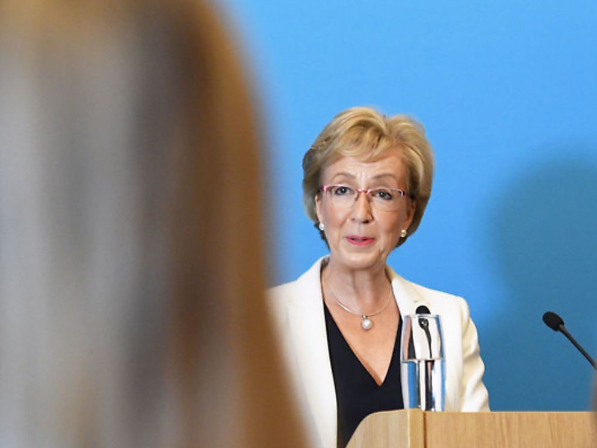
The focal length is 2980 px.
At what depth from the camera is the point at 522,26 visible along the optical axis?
36.6ft

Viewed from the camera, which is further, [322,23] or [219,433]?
[322,23]

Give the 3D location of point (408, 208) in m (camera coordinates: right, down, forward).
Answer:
(0.38, -0.05, 10.13)

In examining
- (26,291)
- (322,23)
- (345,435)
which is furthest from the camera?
(322,23)

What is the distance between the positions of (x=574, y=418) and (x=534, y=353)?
4906 mm

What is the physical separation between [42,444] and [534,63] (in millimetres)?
9597

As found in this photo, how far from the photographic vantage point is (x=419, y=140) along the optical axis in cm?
1015

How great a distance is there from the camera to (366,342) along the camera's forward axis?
9.73 meters

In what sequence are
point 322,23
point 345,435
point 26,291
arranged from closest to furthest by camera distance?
point 26,291 < point 345,435 < point 322,23

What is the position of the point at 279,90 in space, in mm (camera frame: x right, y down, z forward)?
(-67, -471, 10525)

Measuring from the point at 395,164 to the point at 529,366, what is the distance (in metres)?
1.20

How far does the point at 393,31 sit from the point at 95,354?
9238 millimetres

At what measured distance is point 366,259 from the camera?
9864 mm

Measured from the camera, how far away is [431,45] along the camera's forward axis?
11.0m

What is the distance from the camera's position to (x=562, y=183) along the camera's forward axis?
1118 centimetres

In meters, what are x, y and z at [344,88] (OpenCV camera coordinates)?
(0.17, -0.49, 10.75)

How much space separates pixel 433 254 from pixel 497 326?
0.35 m

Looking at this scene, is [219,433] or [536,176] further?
[536,176]

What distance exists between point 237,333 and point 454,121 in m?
9.16

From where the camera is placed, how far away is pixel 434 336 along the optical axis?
688cm

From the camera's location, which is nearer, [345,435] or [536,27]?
[345,435]

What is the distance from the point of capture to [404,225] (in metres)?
10.2

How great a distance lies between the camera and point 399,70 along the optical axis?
10873 mm
